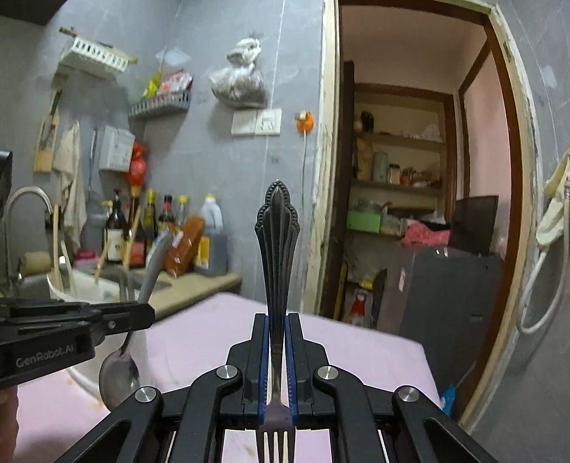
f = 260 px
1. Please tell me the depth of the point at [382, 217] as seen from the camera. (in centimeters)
183.9 cm
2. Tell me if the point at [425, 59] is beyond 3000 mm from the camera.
no
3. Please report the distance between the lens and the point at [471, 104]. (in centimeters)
129.9 cm
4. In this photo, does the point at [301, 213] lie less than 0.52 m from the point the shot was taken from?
no
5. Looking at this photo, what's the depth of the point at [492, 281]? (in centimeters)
90.1 cm
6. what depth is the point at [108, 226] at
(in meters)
0.752 m
